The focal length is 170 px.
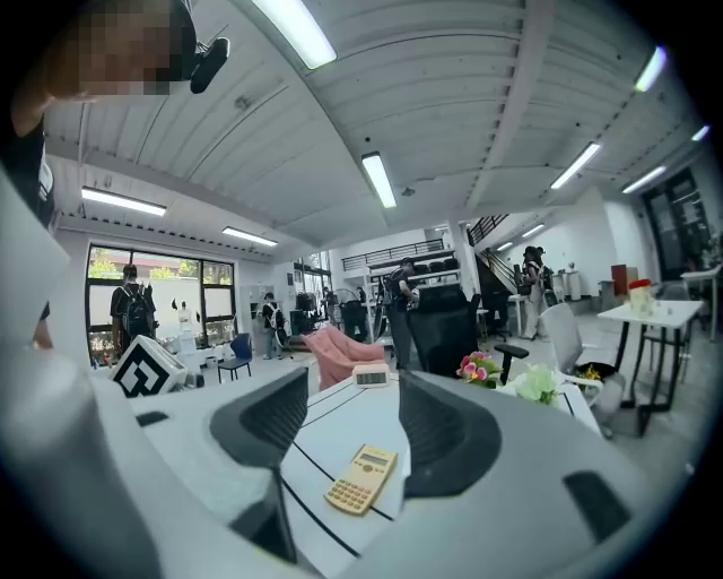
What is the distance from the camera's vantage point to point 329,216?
315.2cm

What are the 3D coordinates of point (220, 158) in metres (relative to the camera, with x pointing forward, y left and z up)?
(1.369, 1.519, 1.492)

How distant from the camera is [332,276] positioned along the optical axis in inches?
169.16

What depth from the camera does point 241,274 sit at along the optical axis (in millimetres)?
4075

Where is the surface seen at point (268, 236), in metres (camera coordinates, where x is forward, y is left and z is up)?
(3.543, 1.925, 1.181)

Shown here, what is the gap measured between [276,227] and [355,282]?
7.111ft

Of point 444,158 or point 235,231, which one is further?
point 235,231

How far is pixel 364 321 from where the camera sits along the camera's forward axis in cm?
317.7

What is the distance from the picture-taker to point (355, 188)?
2.390 m

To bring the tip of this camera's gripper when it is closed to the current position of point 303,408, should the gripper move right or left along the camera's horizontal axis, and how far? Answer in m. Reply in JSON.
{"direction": "left", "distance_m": 0.022}

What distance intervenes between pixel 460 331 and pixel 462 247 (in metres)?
2.931

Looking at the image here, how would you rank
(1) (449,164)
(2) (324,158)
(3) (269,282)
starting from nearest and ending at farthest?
(2) (324,158) → (1) (449,164) → (3) (269,282)

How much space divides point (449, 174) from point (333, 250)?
3.085m

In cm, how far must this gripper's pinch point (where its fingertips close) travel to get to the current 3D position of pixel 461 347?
119.1

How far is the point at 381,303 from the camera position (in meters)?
2.400

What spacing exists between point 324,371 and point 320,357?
0.128 meters

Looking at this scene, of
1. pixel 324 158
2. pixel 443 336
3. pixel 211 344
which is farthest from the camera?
pixel 211 344

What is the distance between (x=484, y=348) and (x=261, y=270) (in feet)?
17.612

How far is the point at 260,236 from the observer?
9.583 feet

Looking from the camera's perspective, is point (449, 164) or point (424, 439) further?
point (449, 164)

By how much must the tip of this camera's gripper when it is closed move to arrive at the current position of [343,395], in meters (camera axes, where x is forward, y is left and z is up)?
(0.440, 0.027, -0.321)

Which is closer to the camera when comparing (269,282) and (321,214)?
(321,214)

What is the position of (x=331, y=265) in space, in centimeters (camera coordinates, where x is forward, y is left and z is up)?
(432.8, 56.8, 61.6)

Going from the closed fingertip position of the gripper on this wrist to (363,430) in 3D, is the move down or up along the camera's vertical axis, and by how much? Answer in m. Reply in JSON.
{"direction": "down", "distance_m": 0.302}

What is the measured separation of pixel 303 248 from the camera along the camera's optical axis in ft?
14.058

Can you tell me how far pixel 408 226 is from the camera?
361.7 centimetres

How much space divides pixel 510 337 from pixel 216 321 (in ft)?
20.710
